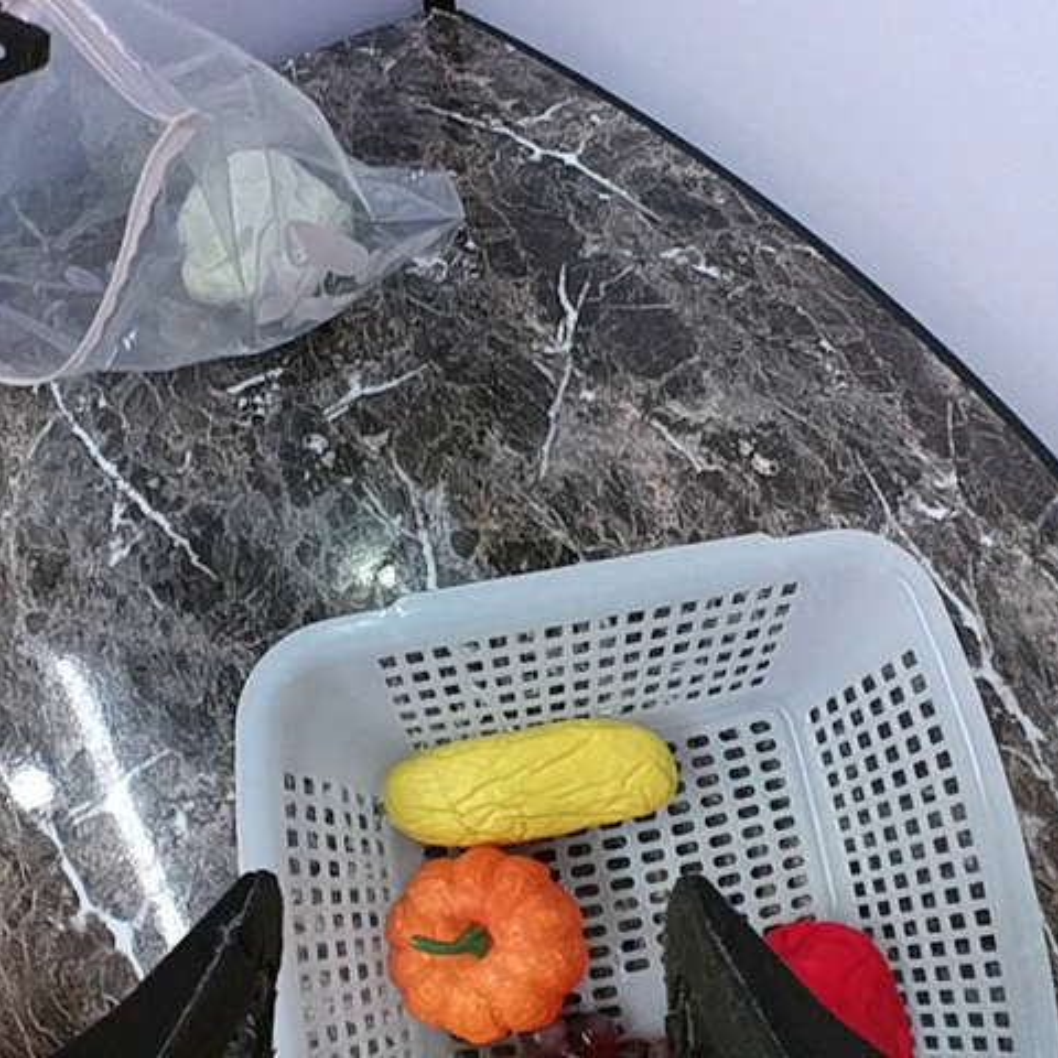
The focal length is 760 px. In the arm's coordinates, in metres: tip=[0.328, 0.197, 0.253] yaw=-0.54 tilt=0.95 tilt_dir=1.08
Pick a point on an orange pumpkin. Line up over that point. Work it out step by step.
Orange pumpkin: at (488, 953)
Where the gripper would land: (508, 911)
Offset right in the picture ≈ -0.008 m
Offset up in the picture ≈ -0.016 m
Picture right, in the arm's axes = (cos(yaw), sin(yaw)) = (cos(-0.54), sin(-0.54)) = (0.858, -0.514)
Picture up, in the arm's axes = (-sin(yaw), cos(yaw)) = (0.514, 0.858)
Move = offset right * picture right + offset up * picture up = -0.008 * (0.858, -0.514) + (-0.016) * (0.514, 0.858) = (-0.015, -0.010) m
Target = tip + move = (0.328, 0.197) + (-0.015, -0.010) = (0.313, 0.187) m
Length of the move = sqrt((-0.015)^2 + (-0.010)^2) = 0.018 m
Lined up before the move (within 0.02 m)? 0.018 < 0.02, so yes
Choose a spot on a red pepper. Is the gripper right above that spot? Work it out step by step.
Red pepper: at (836, 959)
Where the gripper would land: (508, 911)
Offset right in the picture ≈ 0.122 m
Offset up in the picture ≈ -0.030 m
Picture right, in the arm's axes = (cos(yaw), sin(yaw)) = (cos(-0.54), sin(-0.54)) = (0.858, -0.514)
Picture up, in the arm's axes = (-sin(yaw), cos(yaw)) = (0.514, 0.858)
Move = offset right * picture right + offset up * picture up = 0.122 * (0.858, -0.514) + (-0.030) * (0.514, 0.858) = (0.089, -0.088) m
Target = tip + move = (0.328, 0.197) + (0.089, -0.088) = (0.417, 0.109) m
Length of the move = sqrt(0.089^2 + (-0.088)^2) = 0.125 m
Lined up (within 0.02 m)? 0.125 >= 0.02, so no
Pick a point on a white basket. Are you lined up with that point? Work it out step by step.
White basket: at (796, 666)
Where the gripper would land: (508, 911)
Offset right in the picture ≈ 0.127 m
Offset up in the picture ≈ 0.095 m
Picture right, in the arm's axes = (cos(yaw), sin(yaw)) = (cos(-0.54), sin(-0.54)) = (0.858, -0.514)
Picture up, in the arm's axes = (-sin(yaw), cos(yaw)) = (0.514, 0.858)
Move = offset right * picture right + offset up * picture up = 0.127 * (0.858, -0.514) + 0.095 * (0.514, 0.858) = (0.158, 0.016) m
Target = tip + move = (0.328, 0.197) + (0.158, 0.016) = (0.486, 0.213) m
Length of the move = sqrt(0.158^2 + 0.016^2) = 0.159 m
Lined up (within 0.02 m)? 0.159 >= 0.02, so no
